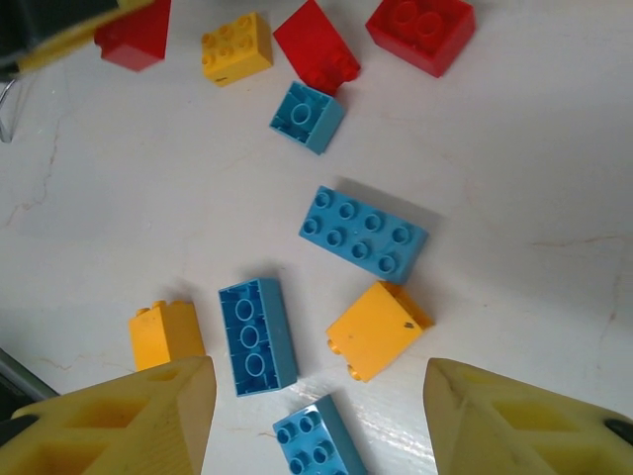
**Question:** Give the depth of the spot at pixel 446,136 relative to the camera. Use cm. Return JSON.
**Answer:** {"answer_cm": 21.1}

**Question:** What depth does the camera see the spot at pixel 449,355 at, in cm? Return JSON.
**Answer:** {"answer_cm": 19.7}

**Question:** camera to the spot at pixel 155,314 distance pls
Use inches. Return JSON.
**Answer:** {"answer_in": 9.8}

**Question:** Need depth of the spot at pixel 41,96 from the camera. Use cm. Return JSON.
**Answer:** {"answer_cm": 41.0}

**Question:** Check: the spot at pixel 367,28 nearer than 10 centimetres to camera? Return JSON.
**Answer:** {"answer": false}

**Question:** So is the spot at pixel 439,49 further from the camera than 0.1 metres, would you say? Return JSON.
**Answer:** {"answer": true}

